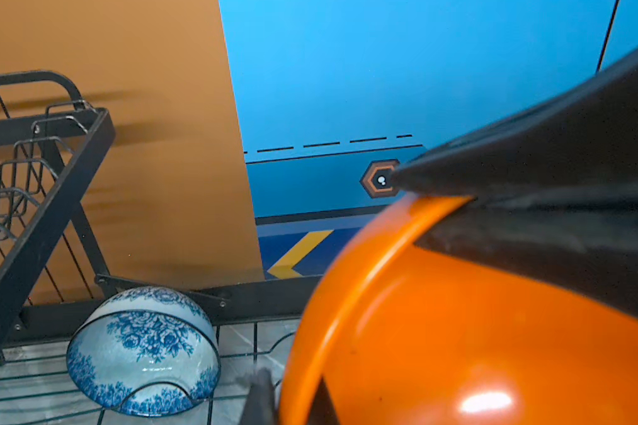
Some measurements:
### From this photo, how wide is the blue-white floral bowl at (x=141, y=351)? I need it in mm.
116 millimetres

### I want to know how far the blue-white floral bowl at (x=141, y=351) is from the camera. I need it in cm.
37.9 centimetres

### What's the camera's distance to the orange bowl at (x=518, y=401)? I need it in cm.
12.6 centimetres

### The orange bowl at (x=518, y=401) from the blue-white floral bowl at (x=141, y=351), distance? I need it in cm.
33.7 centimetres

